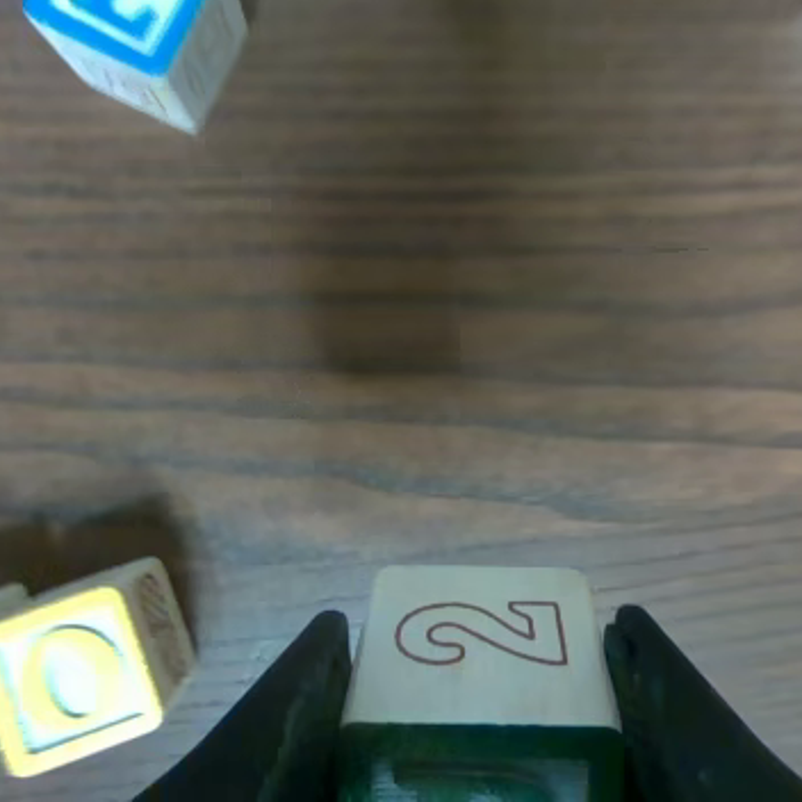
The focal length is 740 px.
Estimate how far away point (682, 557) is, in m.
0.187
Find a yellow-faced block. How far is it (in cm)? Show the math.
Position in the image: (83, 664)
Edges: (56, 592), (114, 744)
Size in the image = √((114 − 56)² + (744 − 592)²) = 163 px
Physical size ≈ 3.1 cm
Depth = focal length × physical size ÷ size in the image = 740 × 3.1 ÷ 163 = 14.1 cm
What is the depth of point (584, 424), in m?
0.185
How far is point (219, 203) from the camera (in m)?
0.176
